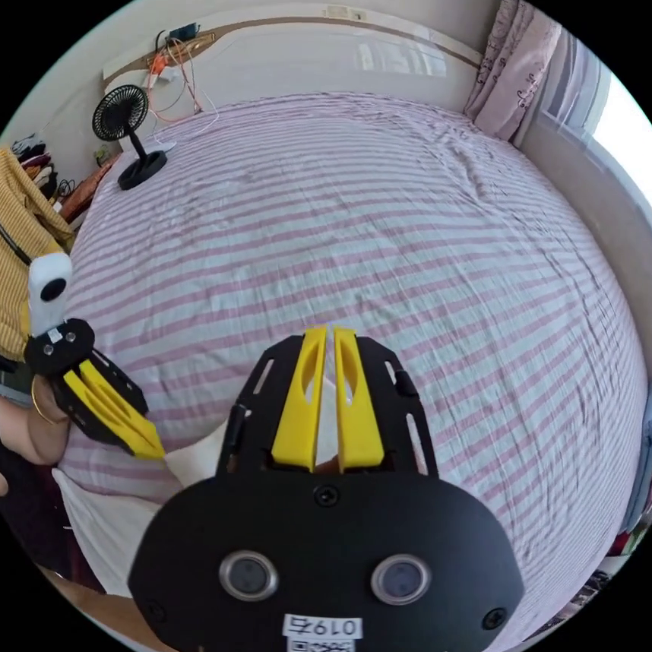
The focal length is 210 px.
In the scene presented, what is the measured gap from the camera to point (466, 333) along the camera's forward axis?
0.248 metres

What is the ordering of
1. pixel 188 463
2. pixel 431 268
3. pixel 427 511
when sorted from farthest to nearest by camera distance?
pixel 431 268 → pixel 188 463 → pixel 427 511

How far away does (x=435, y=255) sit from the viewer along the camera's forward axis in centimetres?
29.4

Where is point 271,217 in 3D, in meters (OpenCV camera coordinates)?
(-0.086, -0.172, 0.310)

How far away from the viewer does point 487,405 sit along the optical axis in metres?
0.212

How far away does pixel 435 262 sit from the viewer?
0.289 m

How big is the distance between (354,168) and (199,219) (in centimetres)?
32.4

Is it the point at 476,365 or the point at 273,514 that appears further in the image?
the point at 476,365

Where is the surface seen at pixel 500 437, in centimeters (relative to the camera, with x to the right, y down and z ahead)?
(22.2, 14.0, 19.4)

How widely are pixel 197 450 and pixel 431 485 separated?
0.767ft

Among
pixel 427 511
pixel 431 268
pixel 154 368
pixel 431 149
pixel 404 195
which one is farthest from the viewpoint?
pixel 431 149

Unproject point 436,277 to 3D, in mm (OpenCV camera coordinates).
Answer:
(158, -69, 278)

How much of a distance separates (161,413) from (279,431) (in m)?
0.233

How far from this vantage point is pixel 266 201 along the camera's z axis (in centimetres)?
32.5

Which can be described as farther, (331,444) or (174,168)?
(174,168)

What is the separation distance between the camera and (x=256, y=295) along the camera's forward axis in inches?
10.09

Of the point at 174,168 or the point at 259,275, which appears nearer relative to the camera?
the point at 259,275

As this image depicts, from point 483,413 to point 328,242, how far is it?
30.8 cm

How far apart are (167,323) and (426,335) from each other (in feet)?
1.101

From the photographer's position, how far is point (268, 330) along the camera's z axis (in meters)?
0.240

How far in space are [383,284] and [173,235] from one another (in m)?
0.357

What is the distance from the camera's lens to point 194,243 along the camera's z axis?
0.949ft

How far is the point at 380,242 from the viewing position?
0.298 metres
